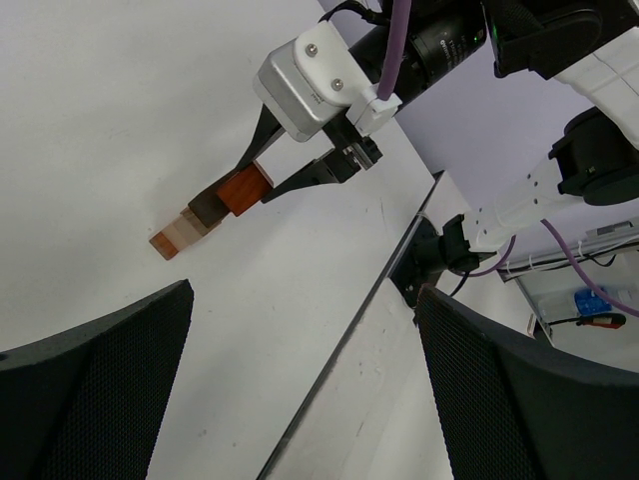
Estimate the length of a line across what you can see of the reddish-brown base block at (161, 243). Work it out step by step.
Real span ≈ 3.0 cm
Edges: (154, 236), (174, 256)
Span in the image = √((174 - 154)² + (256 - 236)²) = 28 px
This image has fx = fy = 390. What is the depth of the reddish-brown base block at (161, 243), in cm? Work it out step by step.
Depth = focal length · real span / span in the image = 390 · 3.0 / 28 = 41.8 cm
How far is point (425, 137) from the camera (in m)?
0.897
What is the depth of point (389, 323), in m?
0.642
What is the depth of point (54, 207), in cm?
37.2
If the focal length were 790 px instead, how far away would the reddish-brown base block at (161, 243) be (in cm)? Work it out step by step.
Depth = focal length · real span / span in the image = 790 · 3.0 / 28 = 84.6 cm
